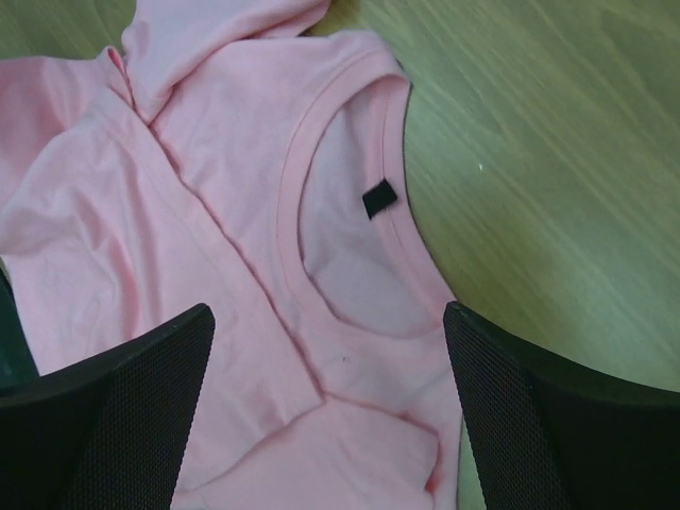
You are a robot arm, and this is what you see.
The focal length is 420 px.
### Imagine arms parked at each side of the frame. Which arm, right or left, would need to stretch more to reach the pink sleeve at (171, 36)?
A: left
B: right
B

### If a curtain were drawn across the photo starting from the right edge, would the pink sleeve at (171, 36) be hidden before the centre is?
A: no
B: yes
A

